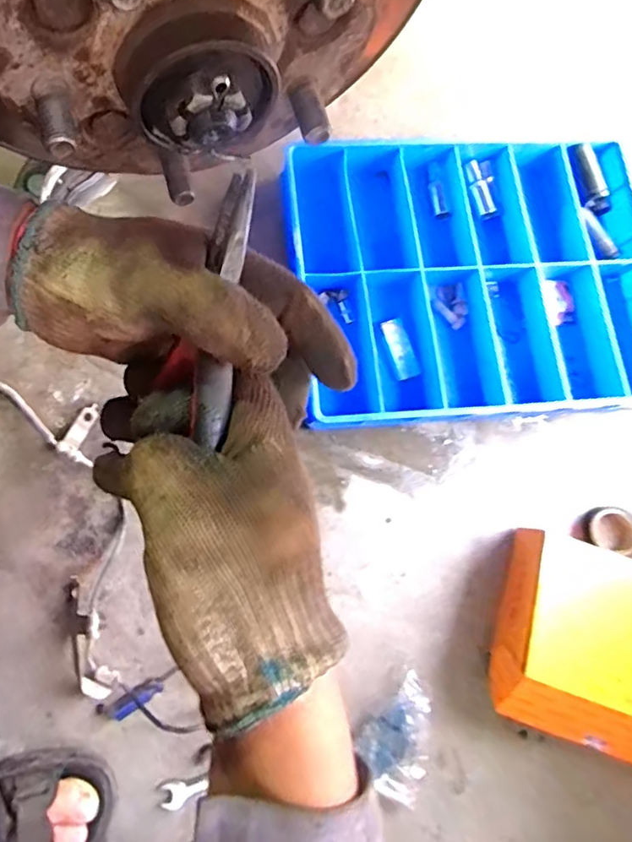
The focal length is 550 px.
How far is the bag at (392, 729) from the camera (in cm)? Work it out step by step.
Opposite edges: (412, 668), (404, 807)
Real size ≈ 14.2 cm
Apparent size = √((412 − 404)² + (807 − 668)²) = 139 px
Depth = focal length × real size / apparent size = 550 × 14.2 / 139 = 56.2 cm
